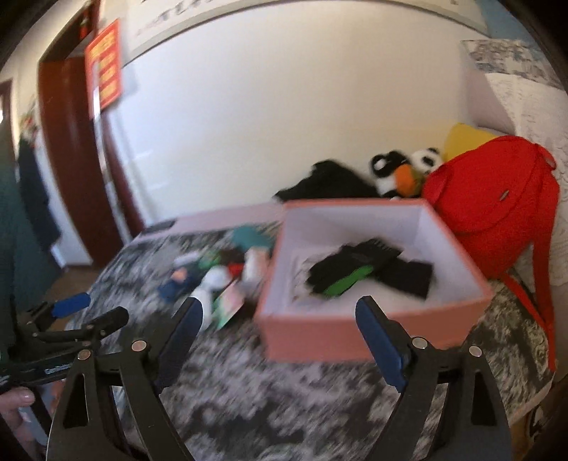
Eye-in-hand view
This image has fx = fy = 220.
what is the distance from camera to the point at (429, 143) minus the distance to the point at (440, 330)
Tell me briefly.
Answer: 45.4 cm.
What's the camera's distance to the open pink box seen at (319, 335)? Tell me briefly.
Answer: Close to 26.2 cm.
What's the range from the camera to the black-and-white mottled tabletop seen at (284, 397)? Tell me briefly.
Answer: Estimated at 27.2 cm.
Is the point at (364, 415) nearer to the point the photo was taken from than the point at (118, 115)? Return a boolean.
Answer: True
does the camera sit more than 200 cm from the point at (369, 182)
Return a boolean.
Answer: False
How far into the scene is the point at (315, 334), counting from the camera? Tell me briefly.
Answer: 26.1 cm or so.
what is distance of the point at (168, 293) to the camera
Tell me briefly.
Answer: The depth is 46.2 cm.
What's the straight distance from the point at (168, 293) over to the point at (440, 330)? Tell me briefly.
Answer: Roughly 54.9 cm in a straight line.
